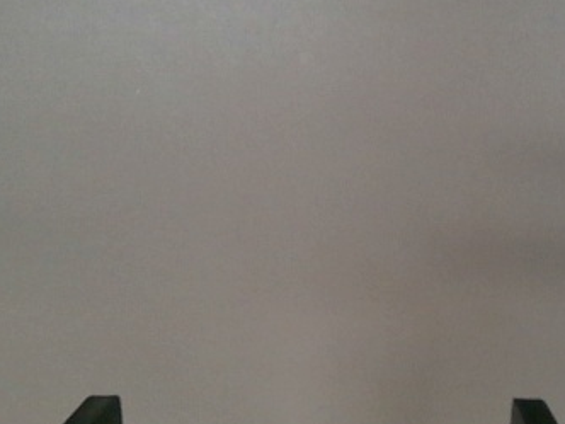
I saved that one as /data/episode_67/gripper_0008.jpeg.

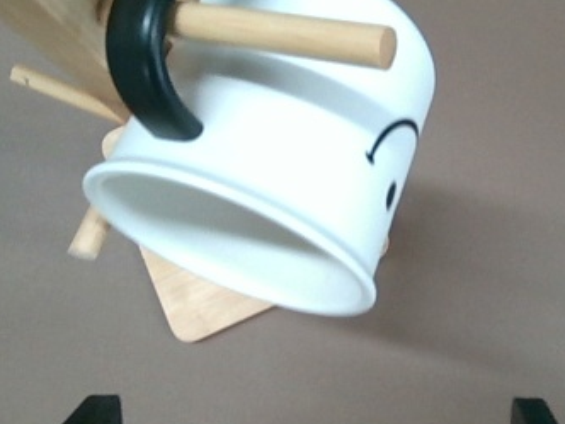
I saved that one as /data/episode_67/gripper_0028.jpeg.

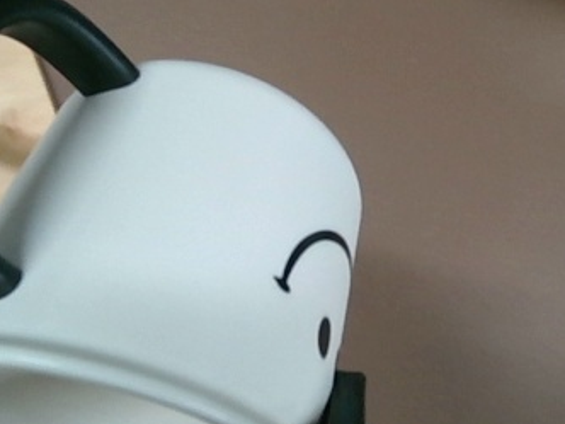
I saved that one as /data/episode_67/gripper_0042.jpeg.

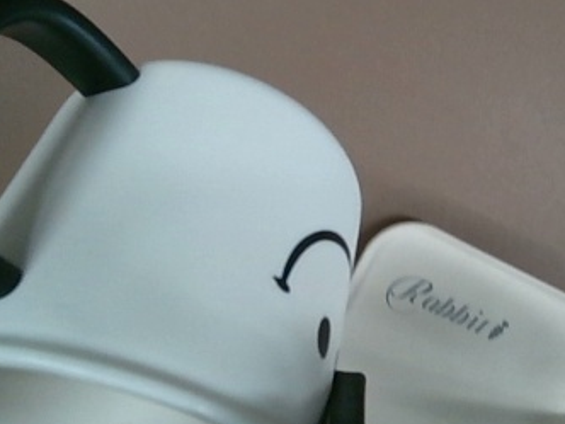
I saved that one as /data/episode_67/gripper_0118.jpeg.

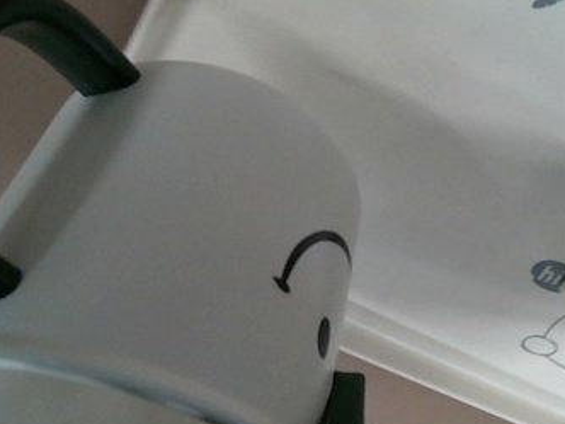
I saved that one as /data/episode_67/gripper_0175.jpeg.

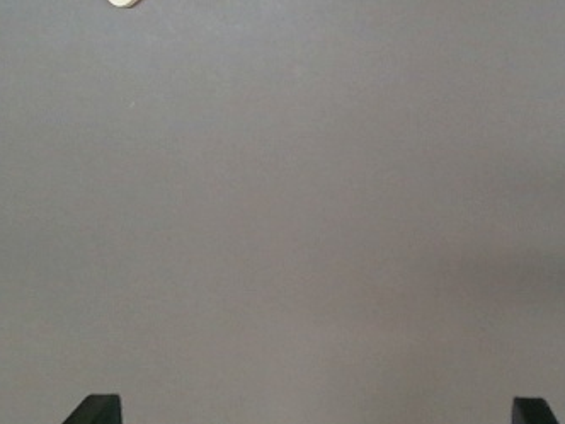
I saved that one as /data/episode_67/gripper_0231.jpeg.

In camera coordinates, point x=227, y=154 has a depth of 0.652 m.
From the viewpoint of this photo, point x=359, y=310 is 0.660 m away.
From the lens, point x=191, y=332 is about 0.695 m away.
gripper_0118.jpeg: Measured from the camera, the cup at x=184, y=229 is 0.136 m away.
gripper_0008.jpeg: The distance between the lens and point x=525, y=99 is 0.593 m.
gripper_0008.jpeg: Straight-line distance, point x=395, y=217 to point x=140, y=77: 0.282 m.
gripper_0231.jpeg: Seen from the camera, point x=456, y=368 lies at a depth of 0.655 m.
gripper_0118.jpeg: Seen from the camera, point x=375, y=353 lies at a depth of 0.442 m.
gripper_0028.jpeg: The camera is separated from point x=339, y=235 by 0.187 m.
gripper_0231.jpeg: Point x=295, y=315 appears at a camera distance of 0.673 m.
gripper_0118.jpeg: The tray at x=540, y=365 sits 0.445 m from the camera.
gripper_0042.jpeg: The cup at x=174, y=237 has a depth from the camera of 0.131 m.
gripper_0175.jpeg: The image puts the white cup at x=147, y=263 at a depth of 0.128 m.
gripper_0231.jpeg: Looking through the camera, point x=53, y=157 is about 0.682 m away.
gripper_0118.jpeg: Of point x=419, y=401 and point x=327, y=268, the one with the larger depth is point x=419, y=401.
